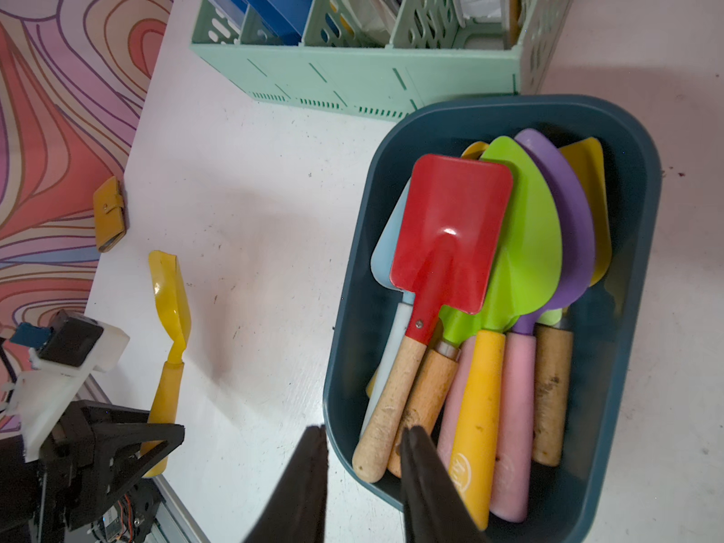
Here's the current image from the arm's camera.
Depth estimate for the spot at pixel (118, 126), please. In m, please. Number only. 0.567
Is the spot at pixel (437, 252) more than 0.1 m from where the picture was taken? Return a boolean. True
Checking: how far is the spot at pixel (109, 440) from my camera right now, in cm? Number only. 24.7
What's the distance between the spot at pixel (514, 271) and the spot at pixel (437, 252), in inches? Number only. 2.0
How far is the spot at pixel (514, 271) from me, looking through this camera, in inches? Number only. 7.4
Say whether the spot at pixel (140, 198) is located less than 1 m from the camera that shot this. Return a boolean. True
